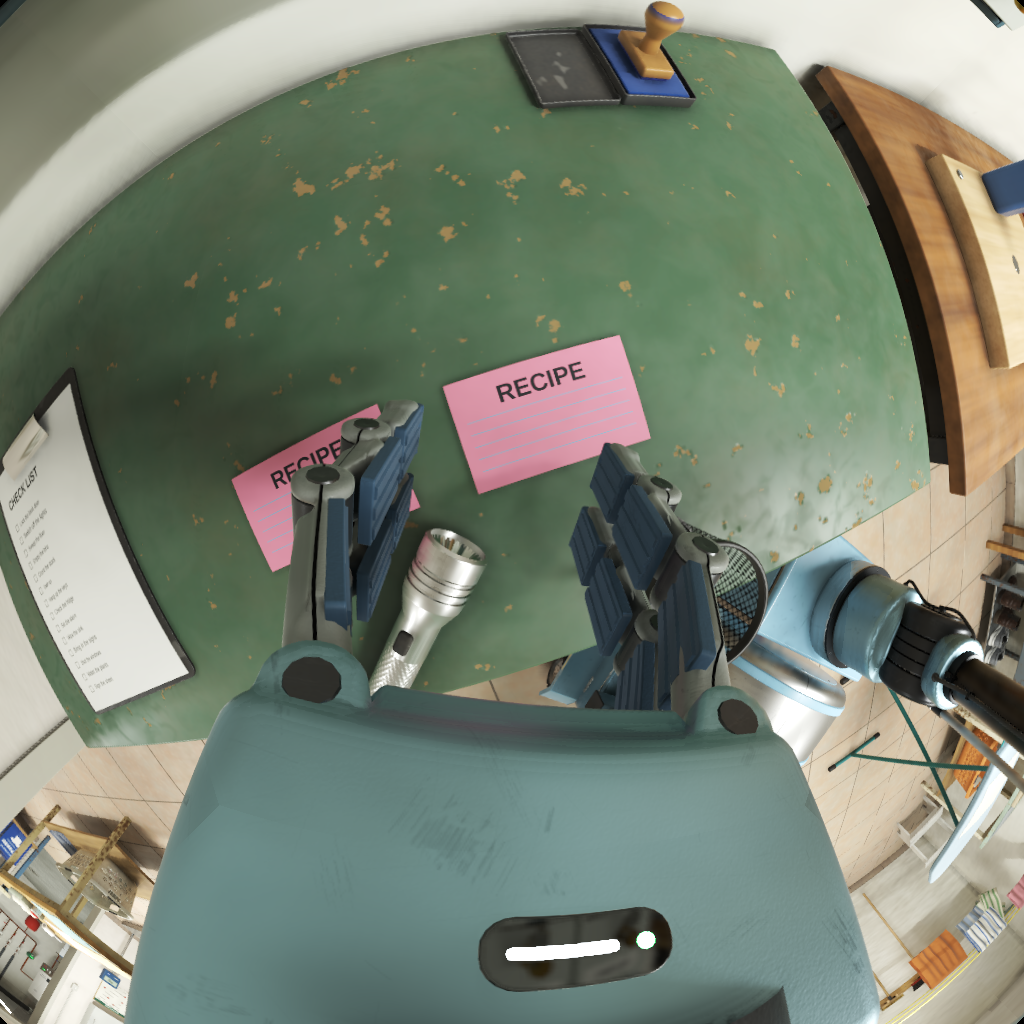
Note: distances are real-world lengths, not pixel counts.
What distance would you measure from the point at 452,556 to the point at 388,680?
10.8 centimetres

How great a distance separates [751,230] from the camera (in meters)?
0.270

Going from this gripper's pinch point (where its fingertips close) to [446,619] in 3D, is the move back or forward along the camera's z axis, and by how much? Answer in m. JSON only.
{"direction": "forward", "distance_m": 0.122}

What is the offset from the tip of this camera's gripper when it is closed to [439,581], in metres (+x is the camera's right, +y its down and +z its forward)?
(-0.041, 0.045, 0.109)

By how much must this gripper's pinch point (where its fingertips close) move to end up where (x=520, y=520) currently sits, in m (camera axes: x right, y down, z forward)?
(0.009, 0.009, 0.150)

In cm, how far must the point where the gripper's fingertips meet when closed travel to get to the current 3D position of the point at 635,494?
4.7

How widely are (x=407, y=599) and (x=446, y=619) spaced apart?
28 mm

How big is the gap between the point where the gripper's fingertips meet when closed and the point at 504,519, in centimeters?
14.9

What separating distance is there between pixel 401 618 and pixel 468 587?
0.052m

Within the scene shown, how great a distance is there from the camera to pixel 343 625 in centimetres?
6.4

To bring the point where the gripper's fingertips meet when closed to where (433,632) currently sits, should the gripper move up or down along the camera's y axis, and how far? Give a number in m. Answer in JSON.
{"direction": "down", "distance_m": 0.083}

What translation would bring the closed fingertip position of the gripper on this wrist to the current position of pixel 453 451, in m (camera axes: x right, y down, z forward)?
(-0.036, -0.037, 0.138)

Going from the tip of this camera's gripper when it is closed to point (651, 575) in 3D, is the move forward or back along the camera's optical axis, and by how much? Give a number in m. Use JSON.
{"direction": "back", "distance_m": 0.037}

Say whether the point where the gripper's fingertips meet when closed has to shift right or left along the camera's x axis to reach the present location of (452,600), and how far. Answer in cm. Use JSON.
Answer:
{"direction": "left", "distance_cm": 3.4}

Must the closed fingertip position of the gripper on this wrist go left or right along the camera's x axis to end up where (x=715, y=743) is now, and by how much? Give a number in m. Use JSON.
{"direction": "right", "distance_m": 0.032}

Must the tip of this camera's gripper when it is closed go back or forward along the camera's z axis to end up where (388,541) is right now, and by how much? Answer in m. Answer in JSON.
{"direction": "back", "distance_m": 0.021}

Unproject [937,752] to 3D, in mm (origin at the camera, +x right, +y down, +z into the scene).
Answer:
(3205, 1812, 1747)

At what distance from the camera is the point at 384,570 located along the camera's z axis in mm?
132

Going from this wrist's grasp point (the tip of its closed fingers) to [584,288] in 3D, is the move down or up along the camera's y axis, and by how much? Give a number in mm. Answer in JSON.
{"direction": "up", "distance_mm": 153}

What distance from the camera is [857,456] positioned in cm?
31.3
